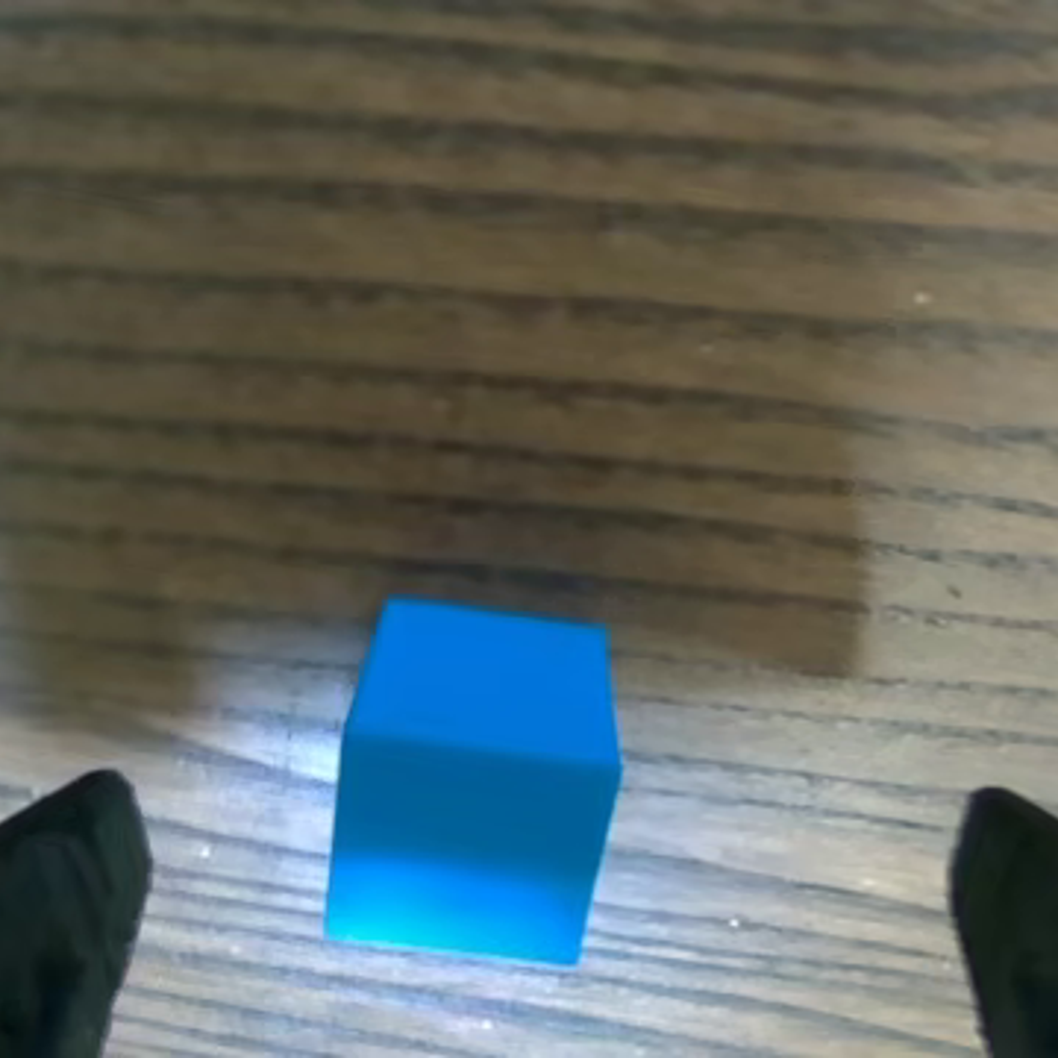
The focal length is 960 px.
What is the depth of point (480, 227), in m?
0.097
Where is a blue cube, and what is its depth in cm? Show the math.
Position in the image: (474, 777)
Opposite edges: (459, 952), (497, 614)
Size in pixels = sqrt((497 - 459)^2 + (952 - 614)^2) = 340 px
True size: about 3.5 cm
Distance from the camera = focal length * true size / size in pixels = 960 * 3.5 / 340 = 9.9 cm
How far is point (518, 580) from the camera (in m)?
0.111
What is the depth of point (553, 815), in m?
0.092
